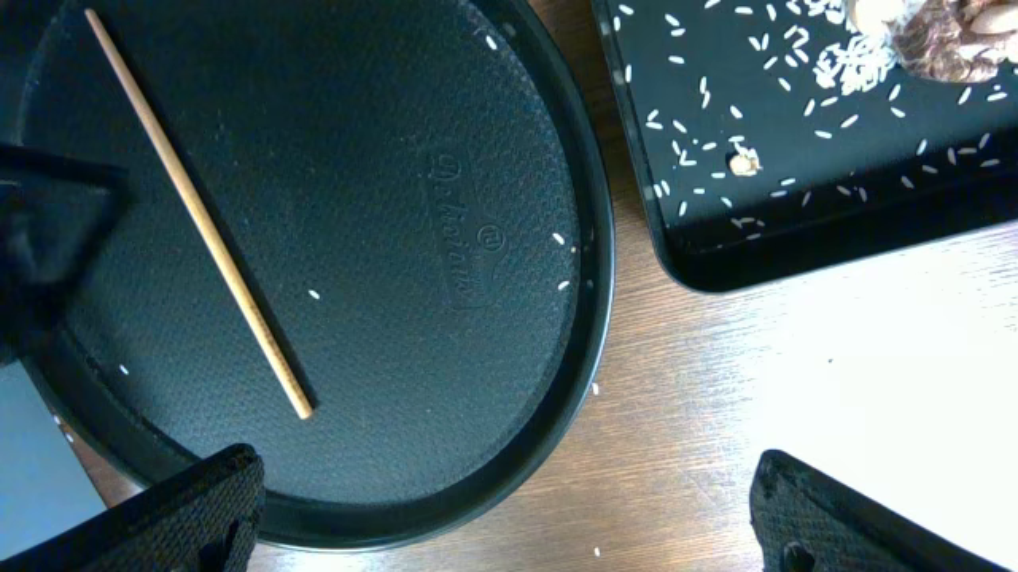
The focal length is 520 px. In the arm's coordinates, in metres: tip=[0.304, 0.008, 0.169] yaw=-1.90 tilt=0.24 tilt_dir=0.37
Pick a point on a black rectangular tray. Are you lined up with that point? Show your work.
Black rectangular tray: at (847, 215)
Where the gripper would land: (559, 270)
Error right in the picture ≈ 0.130 m
Error up in the picture ≈ 0.031 m
Picture right, in the arm's axes = (cos(yaw), sin(yaw)) = (cos(-1.90), sin(-1.90)) = (-0.323, -0.946)
Picture up, in the arm's axes = (-sin(yaw), cos(yaw)) = (0.946, -0.323)
Move = error right × picture right + error up × picture up = 0.130 × (-0.323, -0.946) + 0.031 × (0.946, -0.323) = (-0.013, -0.133) m
Target = tip + move = (0.304, 0.008) + (-0.013, -0.133) = (0.291, -0.125) m
Length of the move = √((-0.013)² + (-0.133)²) = 0.134 m
Lined up (within 0.02 m)? 0.134 ≥ 0.02, so no
